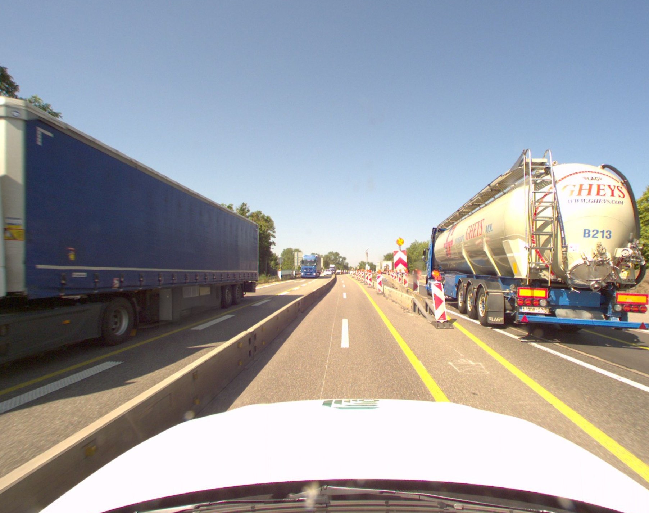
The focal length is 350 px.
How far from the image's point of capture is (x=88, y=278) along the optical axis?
6.64 meters

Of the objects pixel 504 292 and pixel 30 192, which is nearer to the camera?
pixel 30 192

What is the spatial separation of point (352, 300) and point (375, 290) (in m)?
8.19

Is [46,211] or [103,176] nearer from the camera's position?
[46,211]

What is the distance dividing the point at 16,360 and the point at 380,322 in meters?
7.67

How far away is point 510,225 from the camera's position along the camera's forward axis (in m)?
7.13

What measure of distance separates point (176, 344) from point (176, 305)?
3333mm

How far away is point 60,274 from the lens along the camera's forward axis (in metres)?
6.19

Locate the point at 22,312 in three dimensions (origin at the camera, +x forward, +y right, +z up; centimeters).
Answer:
(540, -439, -82)

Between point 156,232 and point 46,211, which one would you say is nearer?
point 46,211

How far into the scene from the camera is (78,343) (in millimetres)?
6615

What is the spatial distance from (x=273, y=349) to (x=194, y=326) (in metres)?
4.11

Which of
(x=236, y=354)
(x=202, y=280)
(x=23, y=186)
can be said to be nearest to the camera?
(x=236, y=354)

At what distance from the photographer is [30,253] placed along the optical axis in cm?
553

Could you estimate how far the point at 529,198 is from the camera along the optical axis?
650cm

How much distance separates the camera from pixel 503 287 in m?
8.12

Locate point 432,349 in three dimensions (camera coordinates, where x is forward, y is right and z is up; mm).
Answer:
(6440, 2071, -1750)

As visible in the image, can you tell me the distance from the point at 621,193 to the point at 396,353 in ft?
15.6

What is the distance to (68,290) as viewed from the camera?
20.3 ft

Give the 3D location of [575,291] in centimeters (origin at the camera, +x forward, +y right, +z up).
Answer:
(714, 541, -74)

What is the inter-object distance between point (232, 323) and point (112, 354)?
153 inches

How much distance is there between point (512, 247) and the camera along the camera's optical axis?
7.29 m

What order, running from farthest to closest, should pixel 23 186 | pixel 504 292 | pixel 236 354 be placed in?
1. pixel 504 292
2. pixel 23 186
3. pixel 236 354
